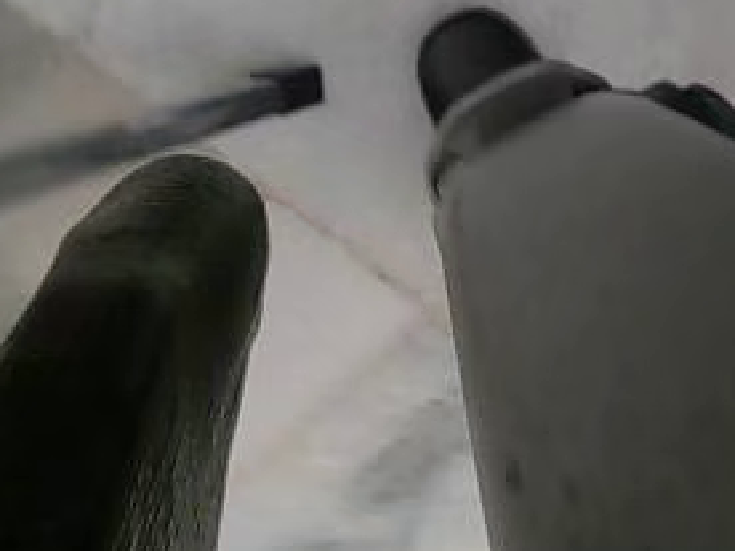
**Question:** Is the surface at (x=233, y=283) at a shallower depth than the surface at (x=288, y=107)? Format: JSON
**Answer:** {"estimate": true}

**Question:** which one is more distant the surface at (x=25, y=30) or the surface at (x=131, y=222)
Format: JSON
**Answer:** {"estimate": "surface at (x=25, y=30)"}

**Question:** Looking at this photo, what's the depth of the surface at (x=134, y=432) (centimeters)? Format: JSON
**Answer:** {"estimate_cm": 6.7}

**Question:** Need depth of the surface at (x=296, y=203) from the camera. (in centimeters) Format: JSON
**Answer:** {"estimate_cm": 58.8}

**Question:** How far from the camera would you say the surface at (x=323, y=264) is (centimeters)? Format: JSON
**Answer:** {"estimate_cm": 60.1}

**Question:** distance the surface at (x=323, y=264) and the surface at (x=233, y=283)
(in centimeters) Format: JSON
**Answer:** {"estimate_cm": 51.0}

